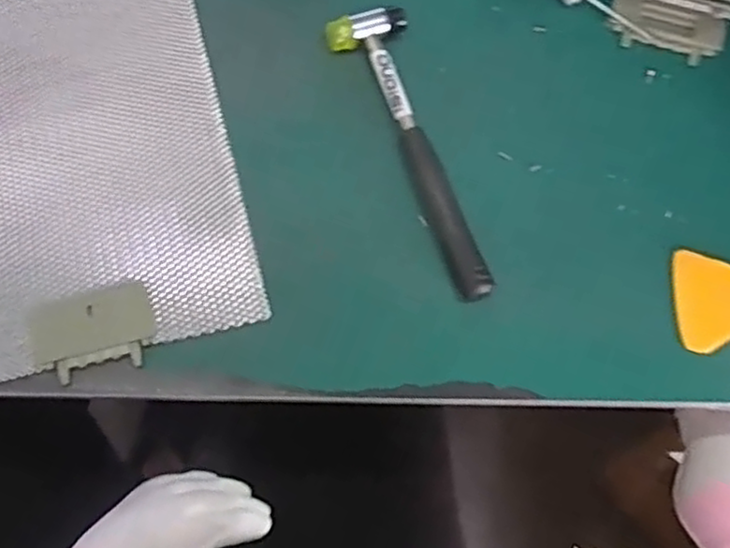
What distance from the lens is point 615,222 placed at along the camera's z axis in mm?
550

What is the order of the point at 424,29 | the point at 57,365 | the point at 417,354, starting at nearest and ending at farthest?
the point at 57,365, the point at 417,354, the point at 424,29

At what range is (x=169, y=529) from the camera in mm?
425

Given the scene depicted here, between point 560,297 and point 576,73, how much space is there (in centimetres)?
18.5

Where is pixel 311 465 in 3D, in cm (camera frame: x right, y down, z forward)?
(-6.2, 20.0, 73.9)

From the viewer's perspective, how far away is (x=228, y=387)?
0.471 m

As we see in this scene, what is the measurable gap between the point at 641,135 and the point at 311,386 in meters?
0.321

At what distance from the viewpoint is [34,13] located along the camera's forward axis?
51.1cm

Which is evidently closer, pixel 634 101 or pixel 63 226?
pixel 63 226

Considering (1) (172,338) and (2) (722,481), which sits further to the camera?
(2) (722,481)

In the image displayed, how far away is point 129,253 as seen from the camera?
1.625 feet

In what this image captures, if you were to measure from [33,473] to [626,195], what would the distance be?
0.706m

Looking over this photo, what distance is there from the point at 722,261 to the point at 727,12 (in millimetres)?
198

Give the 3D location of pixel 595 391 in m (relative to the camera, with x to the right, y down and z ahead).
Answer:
(0.150, 0.078, 0.515)

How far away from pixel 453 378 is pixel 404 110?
0.202 meters

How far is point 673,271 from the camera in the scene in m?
0.543

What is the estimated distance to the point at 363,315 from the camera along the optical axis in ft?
1.646

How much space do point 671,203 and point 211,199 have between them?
1.120ft

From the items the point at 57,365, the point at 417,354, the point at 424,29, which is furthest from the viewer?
the point at 424,29

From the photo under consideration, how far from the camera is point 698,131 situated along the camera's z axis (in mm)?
584

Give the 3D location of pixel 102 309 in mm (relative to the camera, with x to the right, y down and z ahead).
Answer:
(-189, 26, 470)

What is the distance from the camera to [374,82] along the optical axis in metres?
0.544

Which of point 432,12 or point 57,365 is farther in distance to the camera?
point 432,12
